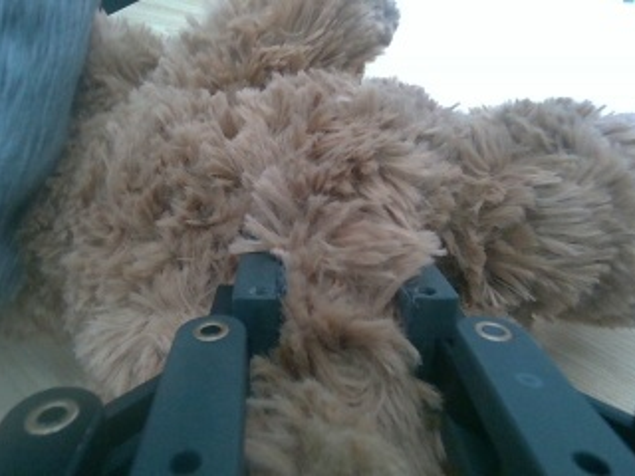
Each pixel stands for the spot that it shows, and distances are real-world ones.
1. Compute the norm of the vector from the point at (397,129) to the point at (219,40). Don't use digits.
six centimetres
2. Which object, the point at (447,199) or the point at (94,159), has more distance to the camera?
the point at (94,159)
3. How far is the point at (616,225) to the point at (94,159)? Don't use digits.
fourteen centimetres
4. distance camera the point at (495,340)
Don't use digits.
seven centimetres
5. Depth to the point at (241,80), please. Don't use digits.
twelve centimetres
